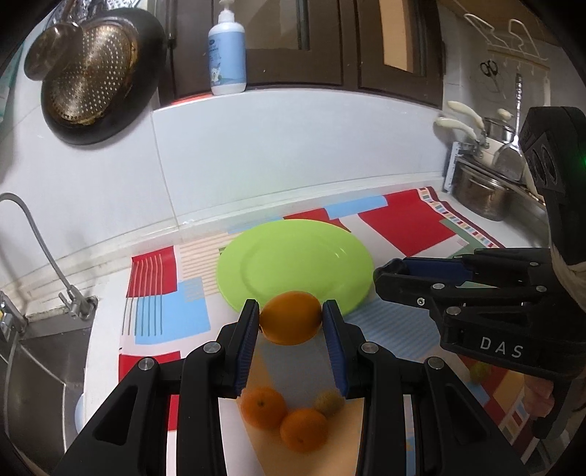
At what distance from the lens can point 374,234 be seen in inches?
15.44

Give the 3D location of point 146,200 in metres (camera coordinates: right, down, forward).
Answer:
(-0.238, -0.080, 0.313)

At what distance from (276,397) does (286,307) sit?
103 mm

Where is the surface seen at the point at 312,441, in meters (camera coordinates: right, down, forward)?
(0.017, 0.147, 0.124)

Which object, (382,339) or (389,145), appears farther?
(389,145)

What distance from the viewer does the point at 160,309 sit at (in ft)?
0.878

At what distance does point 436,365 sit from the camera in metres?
0.060

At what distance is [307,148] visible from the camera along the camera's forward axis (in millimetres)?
376

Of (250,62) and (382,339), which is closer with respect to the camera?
(382,339)

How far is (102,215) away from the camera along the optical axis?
0.286m

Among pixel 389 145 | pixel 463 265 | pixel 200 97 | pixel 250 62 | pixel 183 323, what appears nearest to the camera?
pixel 463 265

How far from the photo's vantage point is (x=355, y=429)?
149 mm

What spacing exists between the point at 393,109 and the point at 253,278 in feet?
1.458

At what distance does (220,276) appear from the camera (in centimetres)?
29.2

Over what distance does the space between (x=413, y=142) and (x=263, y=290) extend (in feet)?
1.610

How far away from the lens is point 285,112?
0.321 m

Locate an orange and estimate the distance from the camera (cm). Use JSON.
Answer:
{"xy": [291, 318], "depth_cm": 11.4}

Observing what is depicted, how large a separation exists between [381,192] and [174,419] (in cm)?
54.3
